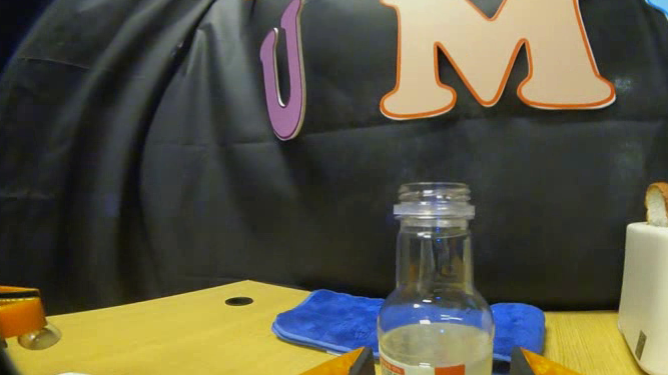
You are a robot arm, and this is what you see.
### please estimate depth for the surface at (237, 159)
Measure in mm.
About 807 mm.

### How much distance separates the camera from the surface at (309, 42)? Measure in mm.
About 669 mm.

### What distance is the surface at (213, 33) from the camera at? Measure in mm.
About 1019 mm.

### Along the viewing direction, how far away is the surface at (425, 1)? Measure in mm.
About 497 mm.

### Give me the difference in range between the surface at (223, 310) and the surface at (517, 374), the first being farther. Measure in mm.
About 433 mm.

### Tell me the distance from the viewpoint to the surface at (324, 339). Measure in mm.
About 354 mm.

